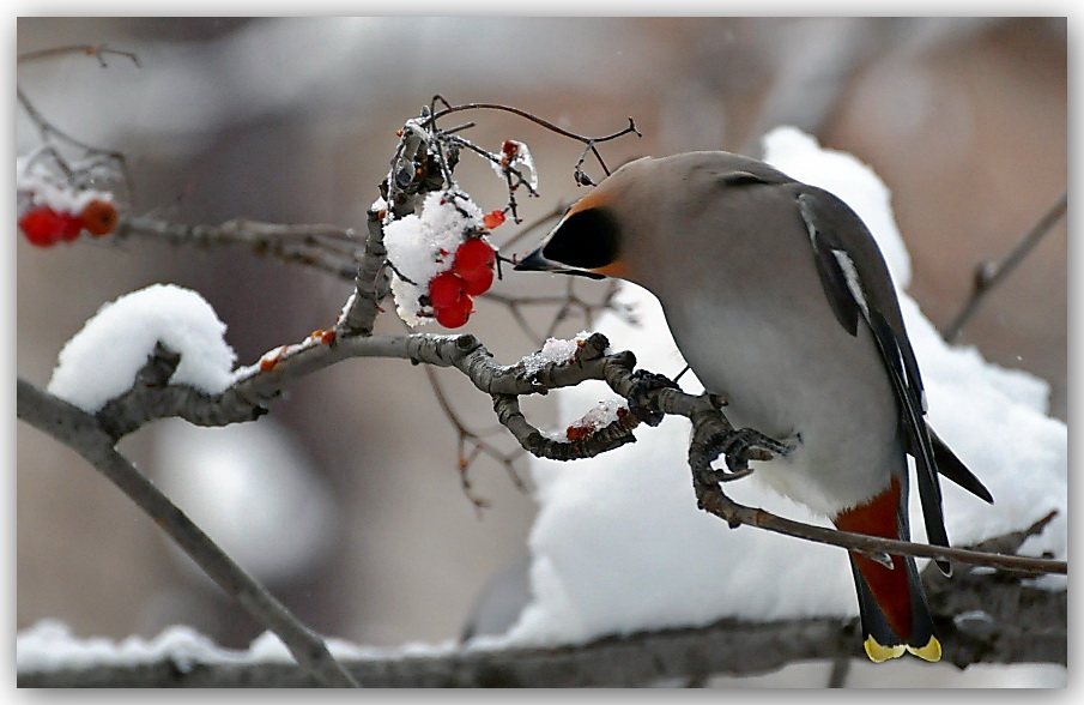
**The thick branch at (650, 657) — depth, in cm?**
59.7cm.

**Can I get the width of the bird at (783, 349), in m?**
0.059m.

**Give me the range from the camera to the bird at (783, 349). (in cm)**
47.5cm.

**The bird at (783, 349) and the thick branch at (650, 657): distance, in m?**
0.163m.

